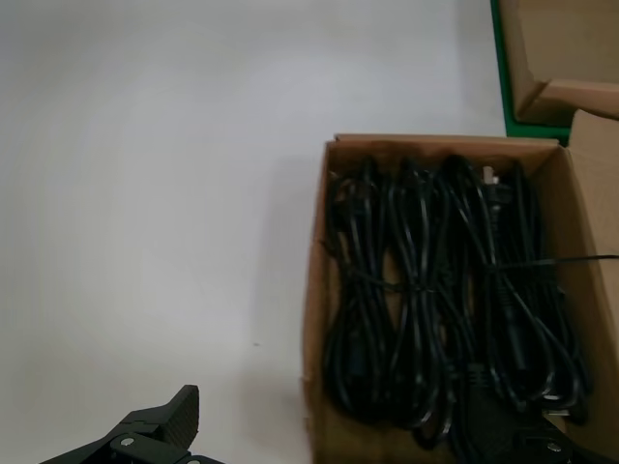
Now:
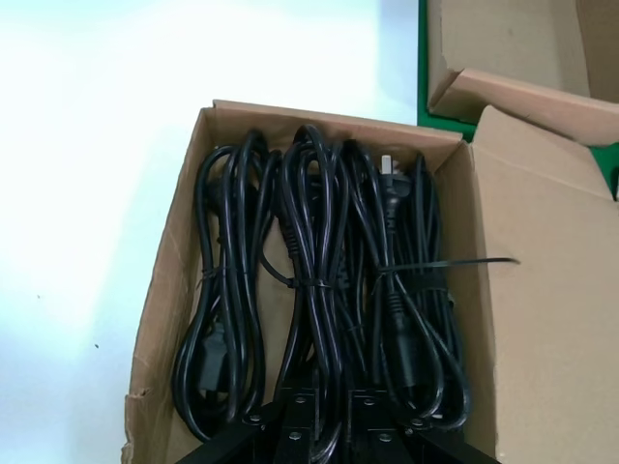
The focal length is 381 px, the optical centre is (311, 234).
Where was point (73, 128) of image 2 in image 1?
[215, 168]
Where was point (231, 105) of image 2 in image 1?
[350, 137]
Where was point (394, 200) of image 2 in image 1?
[497, 207]
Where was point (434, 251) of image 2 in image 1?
[540, 249]
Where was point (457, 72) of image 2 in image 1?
[545, 83]
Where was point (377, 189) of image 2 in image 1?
[482, 196]
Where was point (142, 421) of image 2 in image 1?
[311, 401]
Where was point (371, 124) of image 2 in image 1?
[473, 140]
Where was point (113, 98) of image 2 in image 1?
[242, 140]
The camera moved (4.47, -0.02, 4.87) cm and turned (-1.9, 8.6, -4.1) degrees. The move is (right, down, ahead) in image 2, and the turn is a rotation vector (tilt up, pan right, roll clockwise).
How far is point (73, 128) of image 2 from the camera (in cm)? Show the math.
In image 1: (215, 168)
Lens distortion: small
Corrected for the turn = (215, 168) rotated by (1.9, -8.6, 4.1) degrees = (156, 142)
Shift in x = 156 - 73 = 83 px
Pixels from centre = 156 - 311 = -155 px
Depth = (focal length · move right - pixels from centre · move ahead) / shift = (381 · 4.47 - (-155) · 4.87) / 83 = (1703.07 - (-754.85)) / 83 = 2457.92 / 83 = 29.6 cm
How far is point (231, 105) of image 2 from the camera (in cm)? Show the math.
In image 1: (350, 137)
Lens distortion: small
Corrected for the turn = (350, 137) rotated by (1.9, -8.6, 4.1) degrees = (300, 125)
Shift in x = 300 - 231 = 69 px
Pixels from centre = 300 - 311 = -11 px
Depth = (focal length · move right - pixels from centre · move ahead) / shift = (381 · 4.47 - (-11) · 4.87) / 69 = (1703.07 - (-53.57)) / 69 = 1756.64 / 69 = 25.5 cm
